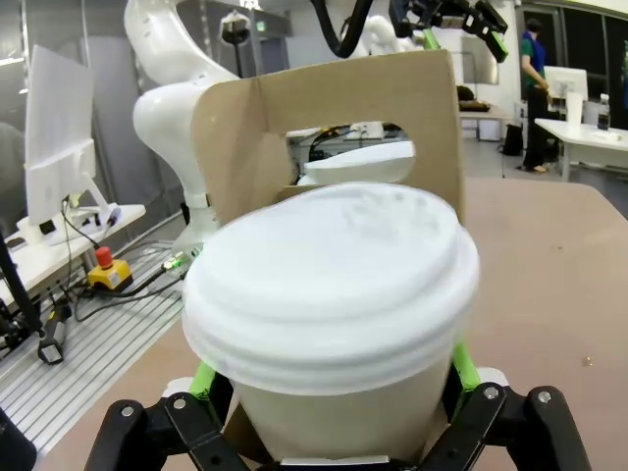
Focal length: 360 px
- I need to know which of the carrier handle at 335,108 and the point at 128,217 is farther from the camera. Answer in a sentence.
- Of the carrier handle at 335,108 and the point at 128,217, the one farther from the camera is the point at 128,217.
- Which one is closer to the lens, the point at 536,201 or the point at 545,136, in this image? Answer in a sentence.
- Out of the point at 536,201 and the point at 545,136, closest to the camera is the point at 536,201.
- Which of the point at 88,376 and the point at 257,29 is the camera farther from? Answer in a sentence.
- Of the point at 88,376 and the point at 257,29, the more distant from the viewpoint is the point at 257,29.
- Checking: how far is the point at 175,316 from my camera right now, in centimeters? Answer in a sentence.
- The point at 175,316 sits 62.9 centimetres from the camera.
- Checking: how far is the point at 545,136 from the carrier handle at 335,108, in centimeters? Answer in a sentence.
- From the point at 545,136 to the carrier handle at 335,108 it is 436.1 centimetres.
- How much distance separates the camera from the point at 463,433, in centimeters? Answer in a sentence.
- The range from the camera to the point at 463,433 is 7.7 centimetres.
